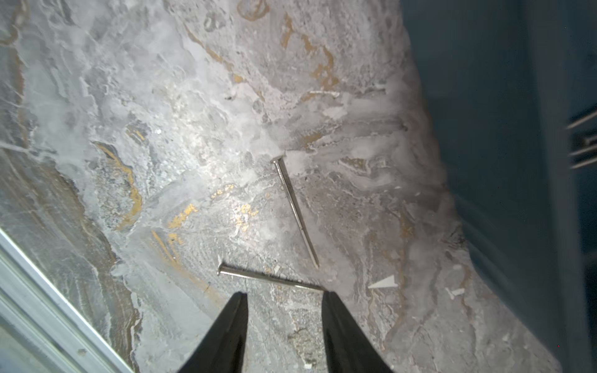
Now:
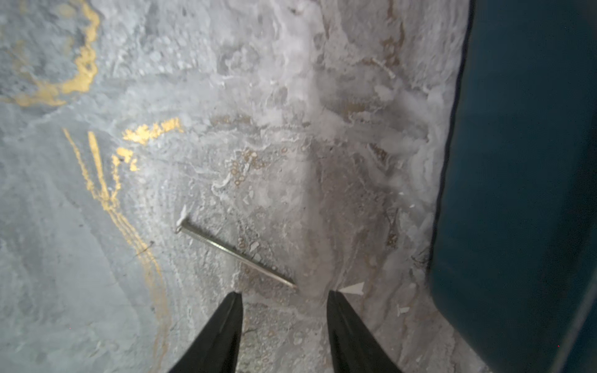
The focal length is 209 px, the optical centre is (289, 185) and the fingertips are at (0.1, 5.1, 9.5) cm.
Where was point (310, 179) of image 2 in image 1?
[299, 208]
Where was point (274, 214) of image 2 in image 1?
[281, 242]
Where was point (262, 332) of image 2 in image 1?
[312, 329]
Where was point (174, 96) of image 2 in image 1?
[183, 192]
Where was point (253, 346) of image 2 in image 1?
[310, 340]
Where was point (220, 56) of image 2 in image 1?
[197, 155]
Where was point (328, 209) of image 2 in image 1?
[326, 225]
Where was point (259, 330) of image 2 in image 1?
[309, 328]
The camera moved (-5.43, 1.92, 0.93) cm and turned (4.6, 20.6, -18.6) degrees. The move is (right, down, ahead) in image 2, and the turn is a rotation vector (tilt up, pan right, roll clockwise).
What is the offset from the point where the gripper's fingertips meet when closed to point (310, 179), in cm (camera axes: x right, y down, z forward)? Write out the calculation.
In image 1: (299, 208)
Lens distortion: small
Without the rotation = (299, 208) rotated by (-4.6, -20.6, 18.6) degrees = (211, 216)
Shift in x = 211 - 310 = -99 px
Pixels from centre = 211 - 289 = -78 px
Depth = (focal length * move right - pixels from centre * move ahead) / shift = (209 * (-5.43) - (-78) * 0.93) / (-99) = (-1134.87 - (-72.54)) / (-99) = -1062.33 / (-99) = 10.7 cm
Right of the camera = (x - centre x) * depth / focal length = (310 - 289) * 10.7 / 209 = 1.1 cm
Down from the camera = (y - centre y) * depth / focal length = (179 - 185) * 10.7 / 209 = -0.3 cm
Offset = (right, down, depth) - fingertips = (1.1, -0.3, 10.7) - (0.1, 5.1, 9.5) = (1.0, -5.4, 1.2) cm
Would the fingertips close on that exact spot? no
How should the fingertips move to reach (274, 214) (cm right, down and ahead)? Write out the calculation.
In image 1: (281, 242)
Lens distortion: small
Without the rotation = (281, 242) rotated by (-4.6, -20.6, 18.6) degrees = (177, 248)
Shift in x = 177 - 274 = -97 px
Pixels from centre = 177 - 289 = -112 px
Depth = (focal length * move right - pixels from centre * move ahead) / shift = (209 * (-5.43) - (-112) * 0.93) / (-97) = (-1134.87 - (-104.16)) / (-97) = -1030.71 / (-97) = 10.6 cm
Right of the camera = (x - centre x) * depth / focal length = (274 - 289) * 10.6 / 209 = -0.8 cm
Down from the camera = (y - centre y) * depth / focal length = (214 - 185) * 10.6 / 209 = 1.5 cm
Offset = (right, down, depth) - fingertips = (-0.8, 1.5, 10.6) - (0.1, 5.1, 9.5) = (-0.9, -3.6, 1.1) cm
Would the fingertips close on that exact spot? no
